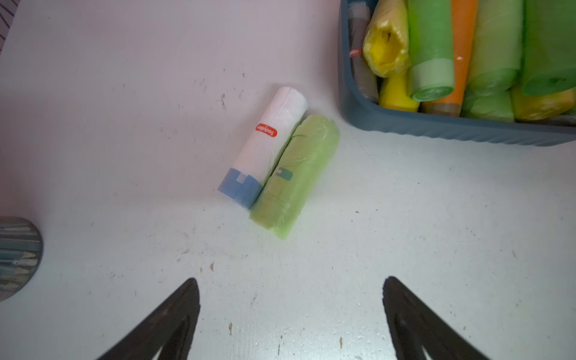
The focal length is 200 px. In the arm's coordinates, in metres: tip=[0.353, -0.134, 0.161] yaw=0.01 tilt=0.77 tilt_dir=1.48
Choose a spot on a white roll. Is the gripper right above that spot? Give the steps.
White roll: pixel (250, 170)
Spot straight below the gripper: (277, 261)
Error right in the image: about -0.031 m
Error up in the image: about 0.090 m
Image right, in the arm's axes = (cos(yaw), sin(yaw)) = (cos(0.01), sin(0.01)) = (1.000, 0.010)
Image up, in the arm's axes = (-sin(yaw), cos(yaw)) = (-0.010, 1.000)
Move = error right * image right + error up * image up = -0.031 * (1.000, 0.010) + 0.090 * (-0.010, 1.000) = (-0.032, 0.090) m
Target = tip + move = (0.353, -0.134) + (-0.032, 0.090) = (0.321, -0.044) m
Length of the move = sqrt((-0.032)^2 + 0.090^2) = 0.096 m
Lined up (within 0.02 m)? 0.096 >= 0.02, so no
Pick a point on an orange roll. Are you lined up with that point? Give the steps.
Orange roll: pixel (447, 105)
Spot straight below the gripper: (277, 261)
Error right in the image: about 0.202 m
Error up in the image: about 0.168 m
Image right, in the arm's axes = (cos(yaw), sin(yaw)) = (cos(0.01), sin(0.01)) = (1.000, 0.010)
Image up, in the arm's axes = (-sin(yaw), cos(yaw)) = (-0.010, 1.000)
Move = error right * image right + error up * image up = 0.202 * (1.000, 0.010) + 0.168 * (-0.010, 1.000) = (0.200, 0.170) m
Target = tip + move = (0.353, -0.134) + (0.200, 0.170) = (0.553, 0.036) m
Length of the move = sqrt(0.200^2 + 0.170^2) = 0.262 m
Lined up (within 0.02 m)? 0.262 >= 0.02, so no
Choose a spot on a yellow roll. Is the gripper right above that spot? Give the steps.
Yellow roll: pixel (385, 49)
Spot straight below the gripper: (277, 261)
Error right in the image: about 0.122 m
Error up in the image: about 0.224 m
Image right, in the arm's axes = (cos(yaw), sin(yaw)) = (cos(0.01), sin(0.01)) = (1.000, 0.010)
Image up, in the arm's axes = (-sin(yaw), cos(yaw)) = (-0.010, 1.000)
Move = error right * image right + error up * image up = 0.122 * (1.000, 0.010) + 0.224 * (-0.010, 1.000) = (0.120, 0.225) m
Target = tip + move = (0.353, -0.134) + (0.120, 0.225) = (0.473, 0.091) m
Length of the move = sqrt(0.120^2 + 0.225^2) = 0.255 m
Lined up (within 0.02 m)? 0.255 >= 0.02, so no
